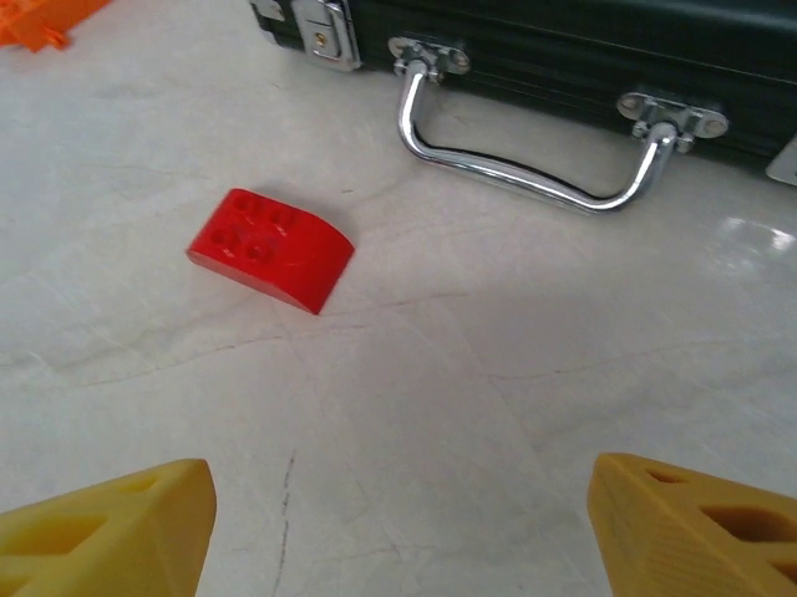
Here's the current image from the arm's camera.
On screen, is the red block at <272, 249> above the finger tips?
yes
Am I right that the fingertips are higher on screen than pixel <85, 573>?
yes
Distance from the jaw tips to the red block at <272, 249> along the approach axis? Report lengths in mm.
104
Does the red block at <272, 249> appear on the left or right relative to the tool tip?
left
